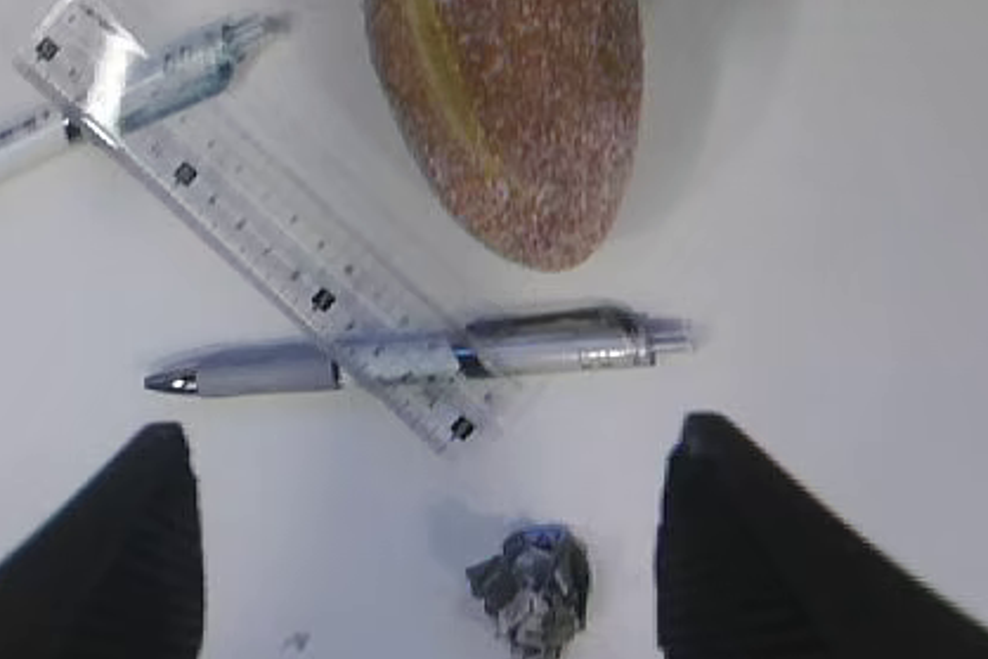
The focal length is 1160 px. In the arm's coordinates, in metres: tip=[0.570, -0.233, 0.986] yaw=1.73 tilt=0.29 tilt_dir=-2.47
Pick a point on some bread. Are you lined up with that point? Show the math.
Bread: at (502, 15)
Where the gripper would land: (502, 207)
Offset right in the picture ≈ 0.000 m
Offset up in the picture ≈ 0.044 m
Picture right, in the arm's axes = (cos(yaw), sin(yaw)) = (cos(1.73), sin(1.73)) = (-0.159, 0.987)
Picture up, in the arm's axes = (-sin(yaw), cos(yaw)) = (-0.987, -0.159)
Move = offset right * picture right + offset up * picture up = 0.000 * (-0.159, 0.987) + 0.044 * (-0.987, -0.159) = (-0.043, -0.007) m
New position = tip + move = (0.570, -0.233) + (-0.043, -0.007) = (0.527, -0.240) m
Distance to move = sqrt((-0.043)^2 + (-0.007)^2) = 0.044 m
Lined up (within 0.02 m)? 0.044 >= 0.02, so no
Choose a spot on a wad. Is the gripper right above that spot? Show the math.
Wad: at (533, 603)
Where the gripper would land: (502, 207)
Offset right in the picture ≈ 0.008 m
Offset up in the picture ≈ -0.103 m
Picture right, in the arm's axes = (cos(yaw), sin(yaw)) = (cos(1.73), sin(1.73)) = (-0.159, 0.987)
Picture up, in the arm's axes = (-sin(yaw), cos(yaw)) = (-0.987, -0.159)
Move = offset right * picture right + offset up * picture up = 0.008 * (-0.159, 0.987) + (-0.103) * (-0.987, -0.159) = (0.100, 0.024) m
New position = tip + move = (0.570, -0.233) + (0.100, 0.024) = (0.670, -0.209) m
Distance to move = sqrt(0.100^2 + 0.024^2) = 0.103 m
Lined up (within 0.02 m)? 0.103 >= 0.02, so no
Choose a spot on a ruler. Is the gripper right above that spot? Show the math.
Ruler: at (263, 220)
Where the gripper would land: (502, 207)
Offset right in the picture ≈ -0.067 m
Offset up in the picture ≈ -0.011 m
Picture right, in the arm's axes = (cos(yaw), sin(yaw)) = (cos(1.73), sin(1.73)) = (-0.159, 0.987)
Picture up, in the arm's axes = (-sin(yaw), cos(yaw)) = (-0.987, -0.159)
Move = offset right * picture right + offset up * picture up = -0.067 * (-0.159, 0.987) + (-0.011) * (-0.987, -0.159) = (0.022, -0.064) m
New position = tip + move = (0.570, -0.233) + (0.022, -0.064) = (0.592, -0.297) m
Distance to move = sqrt(0.022^2 + (-0.064)^2) = 0.068 m
Lined up (within 0.02 m)? 0.068 >= 0.02, so no
